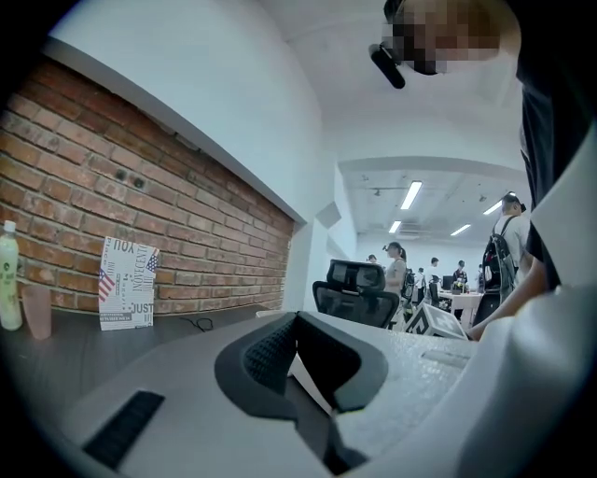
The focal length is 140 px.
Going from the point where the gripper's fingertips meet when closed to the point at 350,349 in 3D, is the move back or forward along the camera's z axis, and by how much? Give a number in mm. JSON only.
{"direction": "back", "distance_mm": 53}

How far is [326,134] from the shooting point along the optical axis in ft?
5.08

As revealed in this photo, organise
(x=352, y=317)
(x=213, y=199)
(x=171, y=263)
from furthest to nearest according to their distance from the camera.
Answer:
1. (x=352, y=317)
2. (x=213, y=199)
3. (x=171, y=263)

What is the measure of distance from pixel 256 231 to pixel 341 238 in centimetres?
197.6

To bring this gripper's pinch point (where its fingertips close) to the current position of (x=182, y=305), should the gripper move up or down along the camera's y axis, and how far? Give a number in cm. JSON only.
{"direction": "down", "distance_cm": 21.8}

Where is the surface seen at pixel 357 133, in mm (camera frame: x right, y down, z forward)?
(720, -1305, 1390)

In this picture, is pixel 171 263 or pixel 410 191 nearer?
pixel 171 263

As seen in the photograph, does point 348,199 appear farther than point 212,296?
Yes

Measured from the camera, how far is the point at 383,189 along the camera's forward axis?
114.31 inches

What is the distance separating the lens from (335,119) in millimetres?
1559

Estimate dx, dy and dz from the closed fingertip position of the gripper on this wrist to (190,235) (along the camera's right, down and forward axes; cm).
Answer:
(-45.6, -7.4, 39.6)

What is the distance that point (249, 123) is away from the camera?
0.56m

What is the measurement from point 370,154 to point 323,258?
123.2 cm

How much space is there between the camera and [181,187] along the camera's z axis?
0.45m

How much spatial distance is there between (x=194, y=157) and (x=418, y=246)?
18.948 feet

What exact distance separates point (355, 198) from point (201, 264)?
3.73 m

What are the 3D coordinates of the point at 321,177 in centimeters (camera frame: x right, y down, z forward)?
(22.1, -60.0, 127.0)

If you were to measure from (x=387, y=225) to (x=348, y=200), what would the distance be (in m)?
2.11

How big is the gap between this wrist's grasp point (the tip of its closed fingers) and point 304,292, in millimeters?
1050

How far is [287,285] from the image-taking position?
45.78 inches

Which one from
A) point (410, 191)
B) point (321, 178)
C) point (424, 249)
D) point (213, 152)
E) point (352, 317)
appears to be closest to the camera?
point (213, 152)

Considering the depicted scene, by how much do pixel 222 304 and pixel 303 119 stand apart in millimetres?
1585

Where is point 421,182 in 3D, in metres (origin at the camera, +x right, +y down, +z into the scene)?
(2.437, -1.154, 2.155)

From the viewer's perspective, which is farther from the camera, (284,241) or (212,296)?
(284,241)

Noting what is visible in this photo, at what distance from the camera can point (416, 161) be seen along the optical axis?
3.766 ft

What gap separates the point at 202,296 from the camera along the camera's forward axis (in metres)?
0.55

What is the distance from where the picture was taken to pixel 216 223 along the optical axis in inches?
24.32
